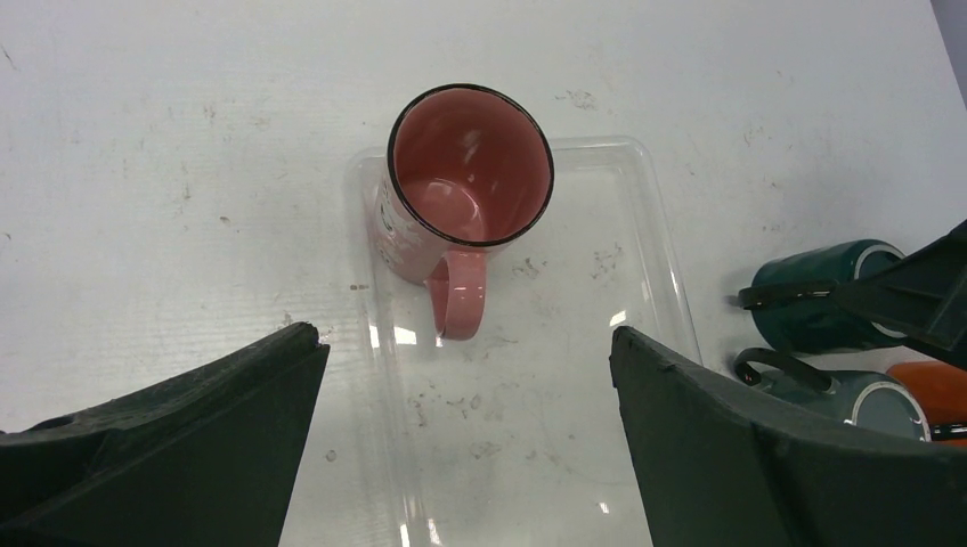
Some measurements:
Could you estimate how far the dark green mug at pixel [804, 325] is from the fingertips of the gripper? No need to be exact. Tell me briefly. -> roughly 35 cm
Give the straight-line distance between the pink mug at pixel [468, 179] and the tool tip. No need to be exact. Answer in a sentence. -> The fingertips are 21 cm from the pink mug at pixel [468, 179].
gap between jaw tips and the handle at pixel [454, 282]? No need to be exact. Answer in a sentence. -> I estimate 9 cm.
